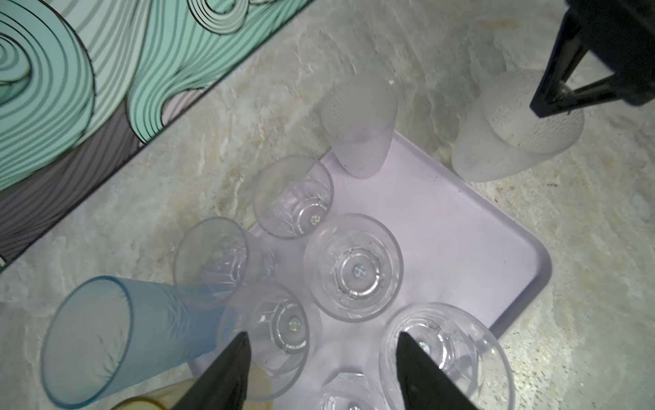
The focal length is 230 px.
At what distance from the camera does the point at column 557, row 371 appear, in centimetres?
roughly 21.0 cm
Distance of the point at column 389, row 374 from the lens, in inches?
roughly 9.3 in
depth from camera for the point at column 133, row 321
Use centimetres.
roughly 16.6 cm
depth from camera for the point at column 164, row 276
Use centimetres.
roughly 34.2 cm
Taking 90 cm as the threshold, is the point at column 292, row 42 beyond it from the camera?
no
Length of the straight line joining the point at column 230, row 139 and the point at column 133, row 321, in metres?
roughly 0.296 m
